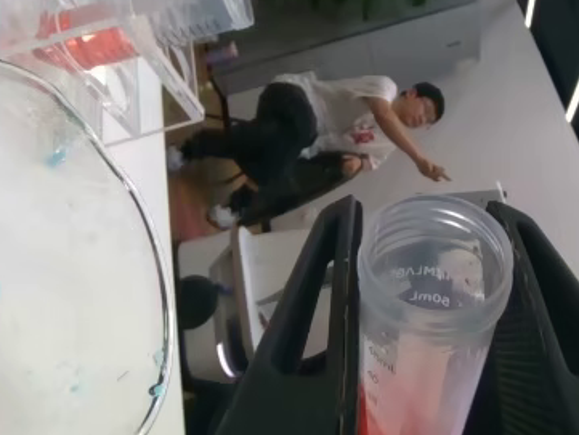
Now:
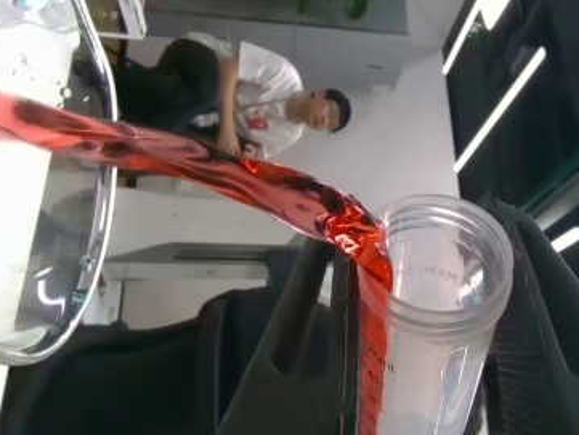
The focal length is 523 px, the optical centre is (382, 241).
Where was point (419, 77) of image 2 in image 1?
[501, 38]
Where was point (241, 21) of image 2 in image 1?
[316, 48]
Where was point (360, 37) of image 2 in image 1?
[429, 21]
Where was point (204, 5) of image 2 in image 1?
[281, 47]
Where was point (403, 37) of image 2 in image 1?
[473, 4]
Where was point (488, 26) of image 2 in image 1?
out of view
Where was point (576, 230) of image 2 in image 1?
out of view
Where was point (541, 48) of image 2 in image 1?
out of view
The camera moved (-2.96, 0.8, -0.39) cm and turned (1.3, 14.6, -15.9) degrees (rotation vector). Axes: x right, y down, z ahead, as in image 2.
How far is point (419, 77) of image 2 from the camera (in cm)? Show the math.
Match in image 1: (501, 38)
Lens distortion: small
Corrected for the turn = (501, 38) rotated by (-1.3, -14.6, 15.9) degrees = (414, 79)
Parallax in x = 414 - 419 = -5 px, too small to triangulate
Estimated depth: about 395.9 cm
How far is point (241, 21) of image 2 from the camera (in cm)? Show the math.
Match in image 1: (316, 48)
Lens distortion: small
Corrected for the turn = (316, 48) rotated by (-1.3, -14.6, 15.9) degrees = (234, 21)
Parallax in x = 234 - 241 = -7 px, too small to triangulate
Estimated depth: about 301.5 cm
